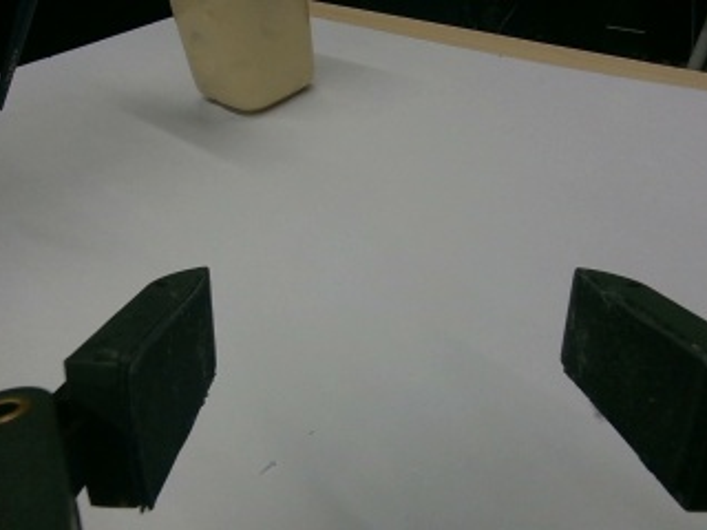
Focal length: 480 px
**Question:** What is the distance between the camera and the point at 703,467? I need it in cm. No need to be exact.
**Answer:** The point at 703,467 sits about 7 cm away.

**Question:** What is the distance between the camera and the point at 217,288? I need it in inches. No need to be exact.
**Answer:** About 9 in.

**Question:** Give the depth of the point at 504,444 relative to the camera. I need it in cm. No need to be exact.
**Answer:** 17 cm.

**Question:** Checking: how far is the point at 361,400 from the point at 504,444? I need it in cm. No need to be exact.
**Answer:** Best guess: 5 cm.

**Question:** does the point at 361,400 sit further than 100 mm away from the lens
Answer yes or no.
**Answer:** Yes.

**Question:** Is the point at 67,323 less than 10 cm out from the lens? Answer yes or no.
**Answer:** No.

